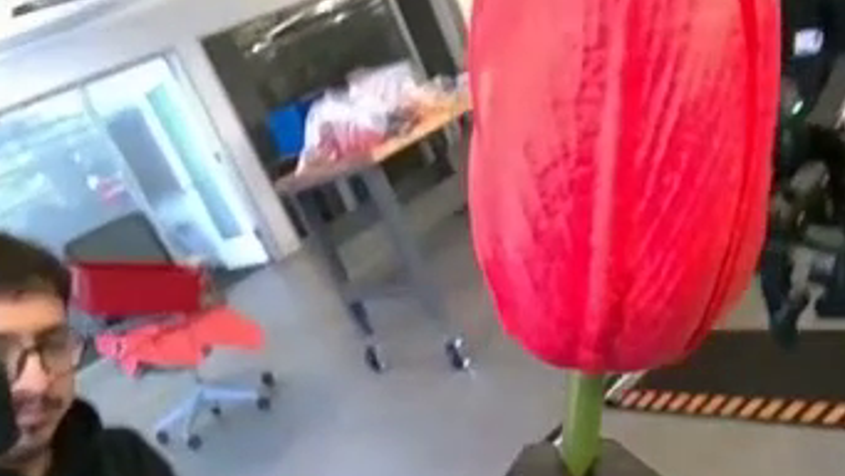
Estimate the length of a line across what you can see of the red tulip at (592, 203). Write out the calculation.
Real span ≈ 3.3 cm
Edges: (469, 203), (766, 203)
Span in the image = 766 - 469 = 297 px
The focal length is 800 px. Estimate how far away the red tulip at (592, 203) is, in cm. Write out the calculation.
Distance from the camera = focal length * real span / span in the image = 800 * 3.3 / 297 = 8.9 cm
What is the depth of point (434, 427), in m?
3.227
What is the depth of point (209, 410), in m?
4.561
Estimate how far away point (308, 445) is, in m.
3.607
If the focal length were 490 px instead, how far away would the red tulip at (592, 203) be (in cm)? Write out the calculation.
Distance from the camera = focal length * real span / span in the image = 490 * 3.3 / 297 = 5.4 cm
